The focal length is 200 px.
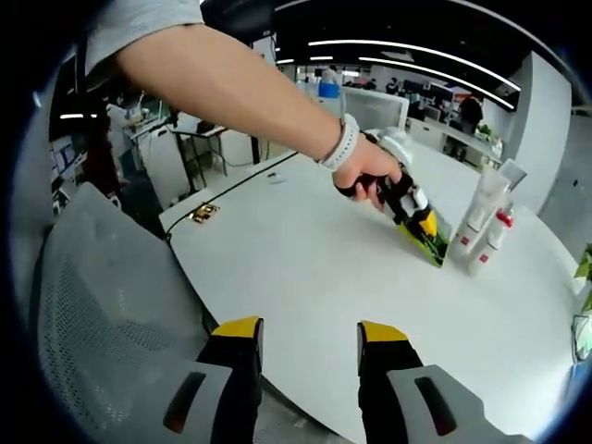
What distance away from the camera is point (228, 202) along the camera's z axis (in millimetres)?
414

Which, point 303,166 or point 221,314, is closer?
point 221,314

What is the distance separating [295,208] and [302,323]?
0.770 feet

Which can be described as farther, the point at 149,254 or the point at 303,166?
the point at 303,166

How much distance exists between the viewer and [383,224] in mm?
369

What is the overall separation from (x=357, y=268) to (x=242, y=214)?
9.68 inches

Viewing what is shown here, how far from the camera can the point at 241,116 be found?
149mm

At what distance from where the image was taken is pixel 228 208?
39.5 cm

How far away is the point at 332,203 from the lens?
412 mm

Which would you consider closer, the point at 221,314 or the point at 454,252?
the point at 221,314

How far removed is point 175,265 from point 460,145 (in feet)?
14.000

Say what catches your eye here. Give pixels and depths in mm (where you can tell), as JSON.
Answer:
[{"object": "tubes", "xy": [477, 217]}, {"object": "white table", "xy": [305, 267], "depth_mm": 292}]

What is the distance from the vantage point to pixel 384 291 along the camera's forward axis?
0.261 metres

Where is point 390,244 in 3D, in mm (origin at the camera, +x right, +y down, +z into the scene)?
(148, 23, 329)

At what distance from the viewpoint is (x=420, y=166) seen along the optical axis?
0.620 metres

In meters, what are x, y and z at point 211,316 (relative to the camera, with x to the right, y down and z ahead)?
(-0.135, 0.119, 0.231)

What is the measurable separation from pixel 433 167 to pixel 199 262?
2.671 ft

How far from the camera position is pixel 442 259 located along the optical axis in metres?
0.295
